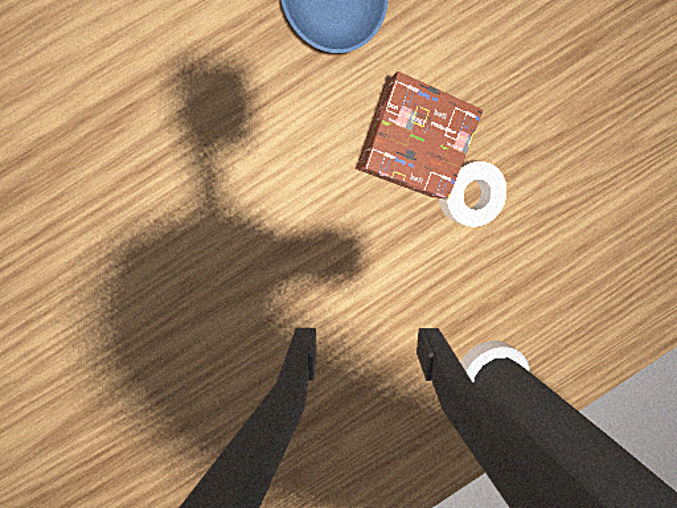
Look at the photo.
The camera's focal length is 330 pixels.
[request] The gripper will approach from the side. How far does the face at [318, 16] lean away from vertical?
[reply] 89 degrees.
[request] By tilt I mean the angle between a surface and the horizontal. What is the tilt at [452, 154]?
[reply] 0 degrees.
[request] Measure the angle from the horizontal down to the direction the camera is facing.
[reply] 74 degrees.
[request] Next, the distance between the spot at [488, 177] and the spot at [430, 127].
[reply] 0.09 metres.
